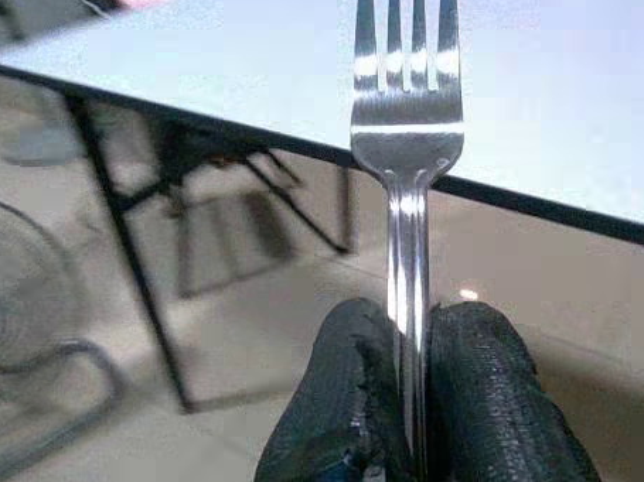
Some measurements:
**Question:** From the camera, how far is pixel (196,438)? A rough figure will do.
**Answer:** 98 cm

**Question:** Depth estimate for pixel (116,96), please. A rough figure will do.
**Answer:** 60 cm

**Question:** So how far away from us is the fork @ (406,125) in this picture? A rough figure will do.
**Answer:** 12 cm

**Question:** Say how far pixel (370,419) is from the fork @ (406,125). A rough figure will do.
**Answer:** 7 cm

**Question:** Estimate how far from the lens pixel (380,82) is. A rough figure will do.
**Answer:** 12 cm

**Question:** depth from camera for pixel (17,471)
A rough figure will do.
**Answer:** 98 cm

